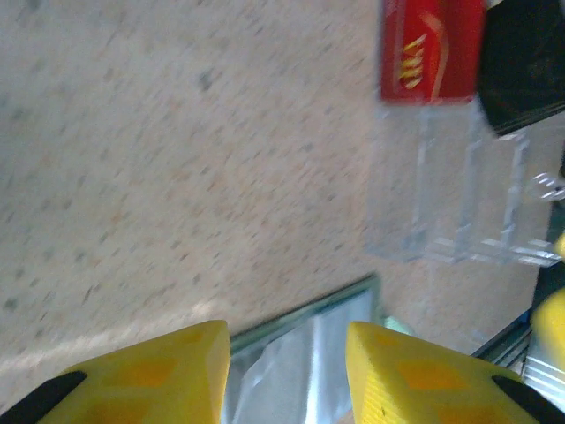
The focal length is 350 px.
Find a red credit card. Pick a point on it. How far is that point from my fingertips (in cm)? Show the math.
Where the fingertips would meet: pixel (287, 337), depth ~ 9.3 cm
Red credit card: pixel (433, 37), depth ~ 20.7 cm
Forward = object depth - fingertip depth = 20.7 - 9.3 = 11.4 cm
Right of the fingertips ~ 9.0 cm
Down from the fingertips ~ -14.0 cm
Straight-line distance = sqrt(forward**2 + right**2 + down**2) = sqrt(11.4**2 + 9.0**2 + (-14.0)**2) = 20.2 cm
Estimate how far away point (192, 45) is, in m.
0.148
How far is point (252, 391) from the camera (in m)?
0.195
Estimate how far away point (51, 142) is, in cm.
12.3
